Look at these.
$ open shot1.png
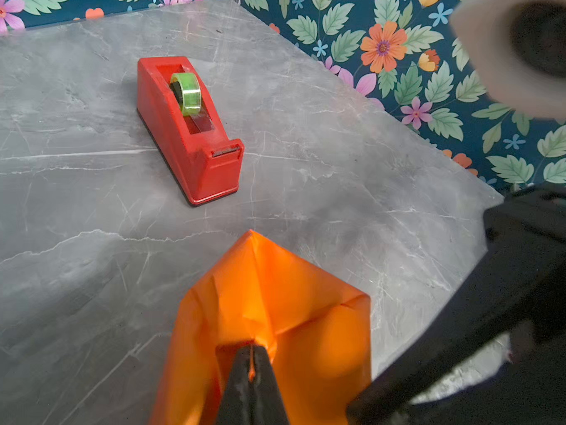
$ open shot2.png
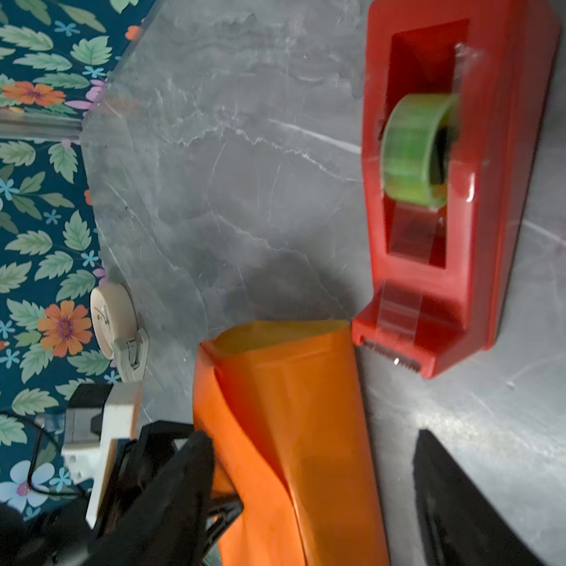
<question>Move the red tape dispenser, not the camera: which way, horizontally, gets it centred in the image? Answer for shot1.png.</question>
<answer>Right</answer>
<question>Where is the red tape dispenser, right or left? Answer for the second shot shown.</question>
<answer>Right</answer>
